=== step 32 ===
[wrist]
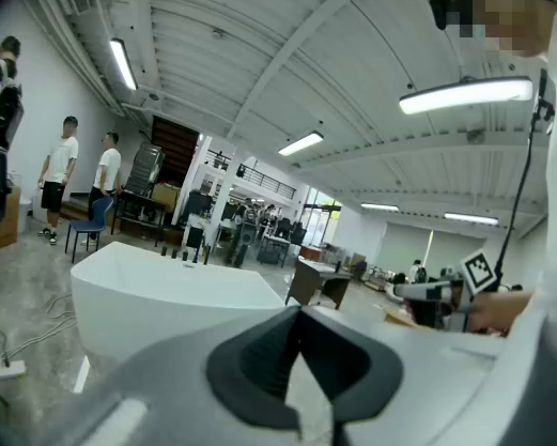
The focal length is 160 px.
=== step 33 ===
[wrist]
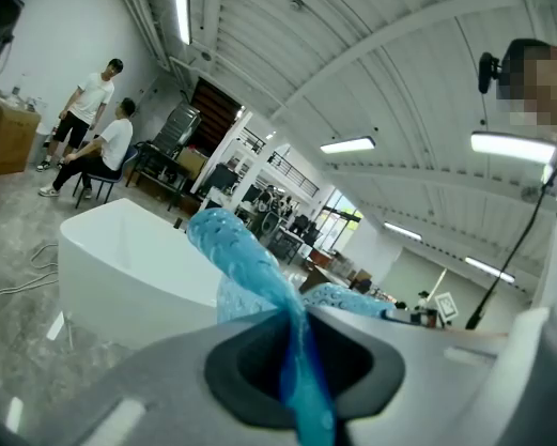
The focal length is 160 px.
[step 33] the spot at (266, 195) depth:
13.5 feet.
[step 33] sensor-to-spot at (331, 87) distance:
7.2 feet.
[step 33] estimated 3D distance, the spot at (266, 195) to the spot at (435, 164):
12.2 feet.
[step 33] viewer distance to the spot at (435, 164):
6.7 feet.
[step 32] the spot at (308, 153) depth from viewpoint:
14.5 feet.
